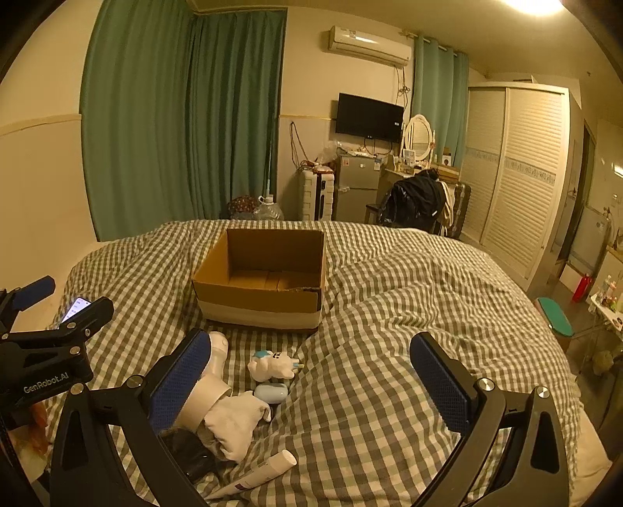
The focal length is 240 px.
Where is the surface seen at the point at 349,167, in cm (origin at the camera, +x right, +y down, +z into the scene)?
(34.4, -83.9, 201.3)

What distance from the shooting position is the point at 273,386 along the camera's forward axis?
1.030ft

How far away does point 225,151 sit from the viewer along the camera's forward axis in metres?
2.135

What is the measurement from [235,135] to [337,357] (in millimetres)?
2417

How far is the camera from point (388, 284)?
48.6cm

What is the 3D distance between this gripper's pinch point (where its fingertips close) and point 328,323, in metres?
0.291

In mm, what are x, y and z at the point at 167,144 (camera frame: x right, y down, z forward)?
(-1139, -922, 1484)

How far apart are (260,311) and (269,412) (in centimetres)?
16.5

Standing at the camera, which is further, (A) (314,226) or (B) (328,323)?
(A) (314,226)

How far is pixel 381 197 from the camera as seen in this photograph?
7.469ft

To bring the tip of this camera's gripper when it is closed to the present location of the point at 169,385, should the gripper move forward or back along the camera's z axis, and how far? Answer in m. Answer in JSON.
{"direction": "back", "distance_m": 0.064}

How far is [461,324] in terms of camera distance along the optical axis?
41.9 cm

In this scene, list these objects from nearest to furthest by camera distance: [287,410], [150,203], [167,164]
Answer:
[287,410]
[150,203]
[167,164]

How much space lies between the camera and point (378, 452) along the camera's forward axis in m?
0.152

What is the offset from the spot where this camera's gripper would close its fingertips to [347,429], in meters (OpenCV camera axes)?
(0.032, 0.119, 0.053)

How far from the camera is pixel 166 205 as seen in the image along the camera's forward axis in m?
1.580

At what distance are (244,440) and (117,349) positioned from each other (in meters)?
0.229

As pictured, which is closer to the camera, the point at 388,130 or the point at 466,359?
the point at 466,359

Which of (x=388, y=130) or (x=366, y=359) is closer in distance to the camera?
(x=366, y=359)

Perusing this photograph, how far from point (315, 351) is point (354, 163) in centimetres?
198.0

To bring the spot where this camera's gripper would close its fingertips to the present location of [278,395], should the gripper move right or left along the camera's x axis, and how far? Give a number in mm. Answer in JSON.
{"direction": "left", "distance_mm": 47}

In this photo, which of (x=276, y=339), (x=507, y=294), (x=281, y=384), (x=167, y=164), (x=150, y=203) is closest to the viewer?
(x=281, y=384)

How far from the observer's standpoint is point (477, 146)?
7.019 ft

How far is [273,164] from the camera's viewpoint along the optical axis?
227.6 cm

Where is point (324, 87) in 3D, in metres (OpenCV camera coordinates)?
(0.128, -1.742, 1.940)

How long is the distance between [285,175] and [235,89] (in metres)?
1.076

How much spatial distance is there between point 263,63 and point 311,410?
2.627m
